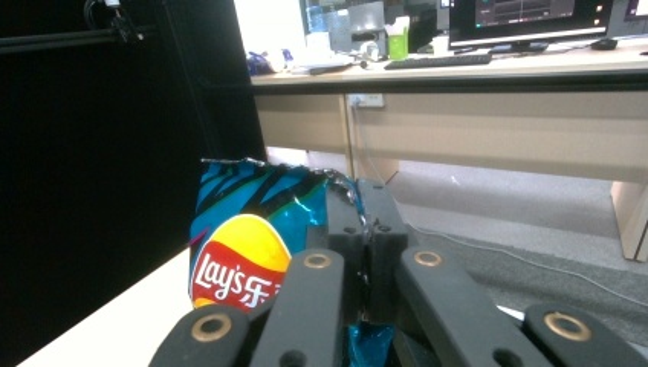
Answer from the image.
Estimate the distance from the camera to pixel column 239, row 97. -> Around 129 cm.
i need the depth for the chip bag at column 246, row 253 -> The chip bag at column 246, row 253 sits about 14 cm away.
How much distance separates the camera from pixel column 230, row 46? -> Around 121 cm.
